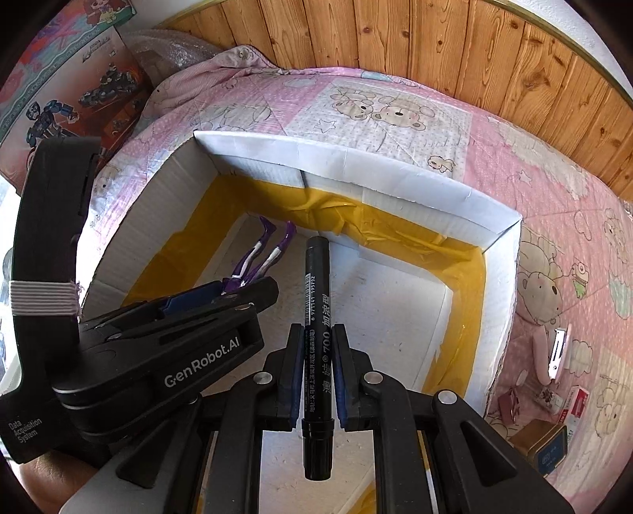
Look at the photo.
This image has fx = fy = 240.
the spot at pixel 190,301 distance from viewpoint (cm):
15.2
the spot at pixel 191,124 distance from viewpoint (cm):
36.5
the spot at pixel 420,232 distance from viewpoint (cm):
14.6
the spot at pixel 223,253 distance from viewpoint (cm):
24.1
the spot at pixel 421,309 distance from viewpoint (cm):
19.6
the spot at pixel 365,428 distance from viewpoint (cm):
6.7
